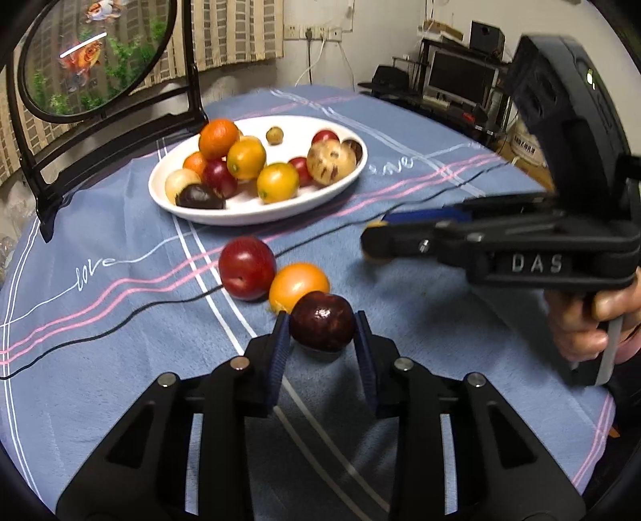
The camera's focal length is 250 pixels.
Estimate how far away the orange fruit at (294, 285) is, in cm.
15.3
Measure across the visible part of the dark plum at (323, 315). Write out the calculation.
Real size: about 2.8 cm
Endpoints: (315, 350), (329, 293)
Size in pixels = sqrt((329 - 315)^2 + (350 - 293)^2) = 59 px
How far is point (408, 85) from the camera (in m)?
1.03
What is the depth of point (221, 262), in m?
0.15
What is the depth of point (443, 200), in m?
0.25
